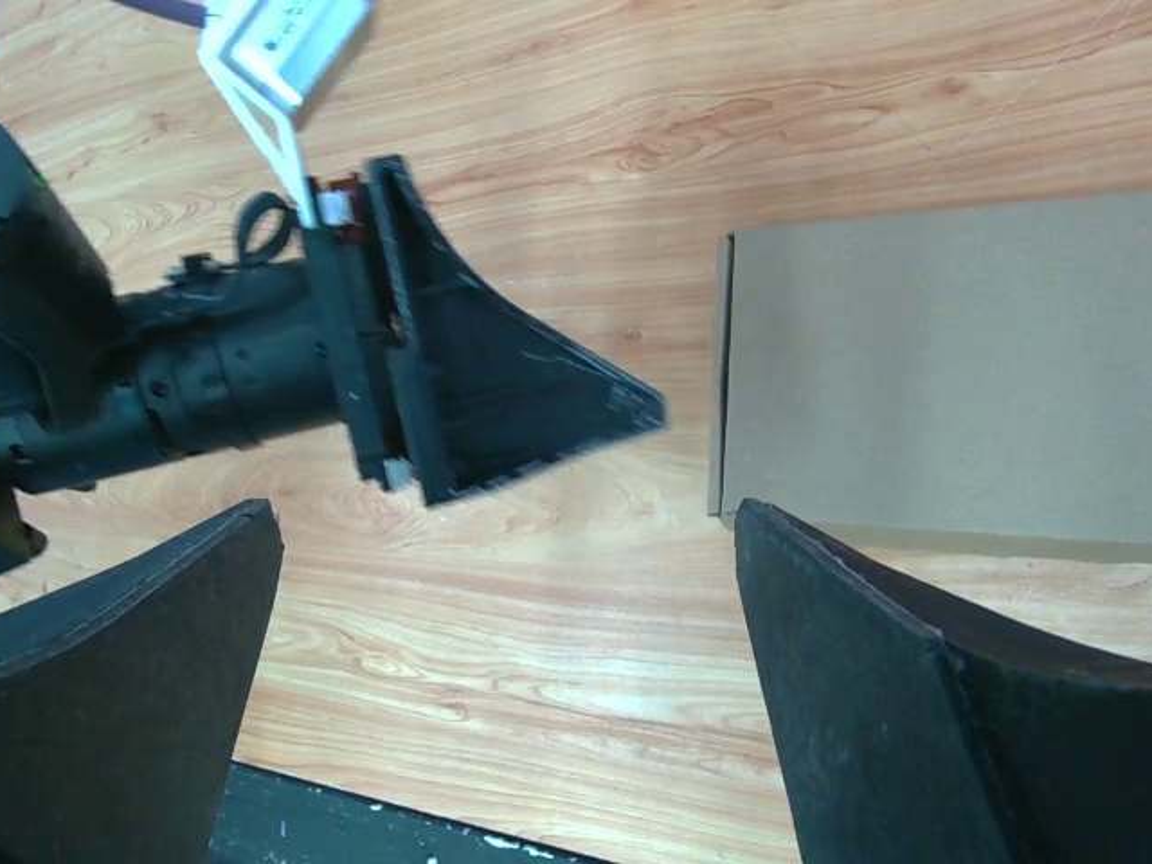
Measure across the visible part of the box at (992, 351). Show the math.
True span ≈ 14.2 cm
Edge pixels: (992, 206), (992, 553)
Apparent span = 553 - 206 = 347 px
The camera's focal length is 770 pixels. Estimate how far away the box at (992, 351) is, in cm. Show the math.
Distance from the camera = focal length · true span / apparent span = 770 · 14.2 / 347 = 31.5 cm
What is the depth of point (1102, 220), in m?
0.293
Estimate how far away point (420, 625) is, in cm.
43.8
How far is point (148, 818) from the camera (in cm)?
9.7
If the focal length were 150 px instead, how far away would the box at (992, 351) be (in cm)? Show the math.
Distance from the camera = focal length · true span / apparent span = 150 · 14.2 / 347 = 6.1 cm
